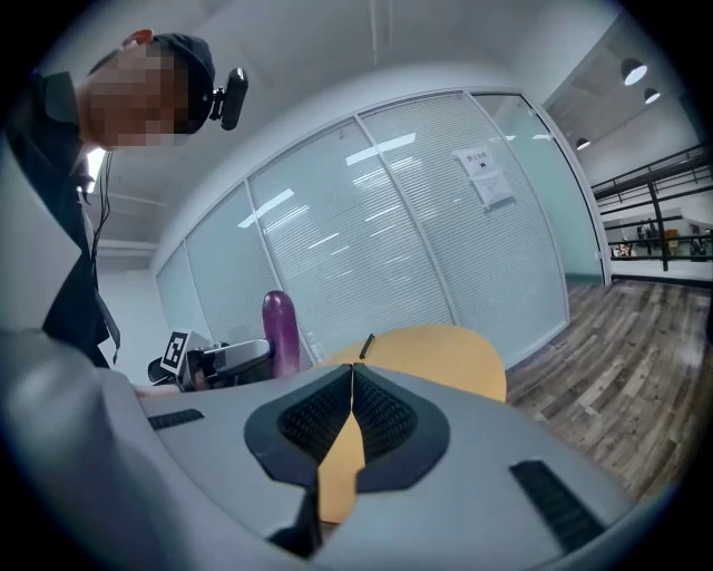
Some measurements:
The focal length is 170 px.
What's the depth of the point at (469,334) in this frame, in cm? 60.6 centimeters
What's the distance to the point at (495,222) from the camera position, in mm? 960 millimeters
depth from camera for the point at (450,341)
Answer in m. 0.631 meters
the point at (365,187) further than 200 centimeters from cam No
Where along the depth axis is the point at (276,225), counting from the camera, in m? 1.220 meters
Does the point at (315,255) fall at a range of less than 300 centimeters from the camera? Yes
